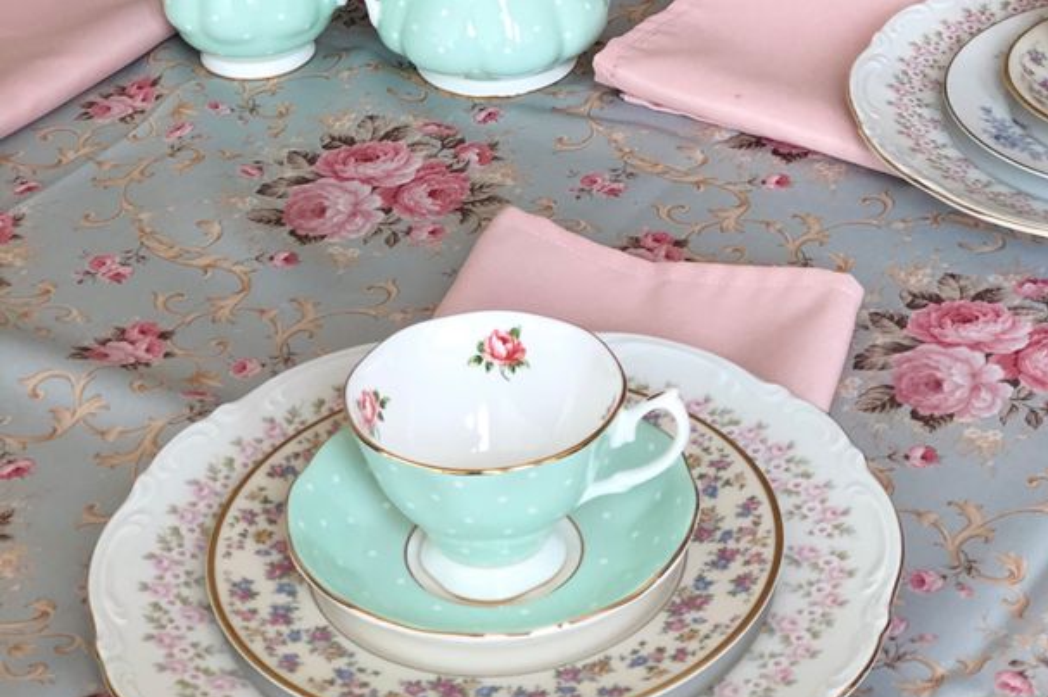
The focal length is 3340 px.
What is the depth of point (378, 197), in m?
1.51
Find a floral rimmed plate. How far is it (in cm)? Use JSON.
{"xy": [473, 696], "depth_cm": 120.6}
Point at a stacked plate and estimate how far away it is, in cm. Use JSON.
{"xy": [525, 673], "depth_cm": 121.5}
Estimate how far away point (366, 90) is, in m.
1.59
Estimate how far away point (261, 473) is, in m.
1.29
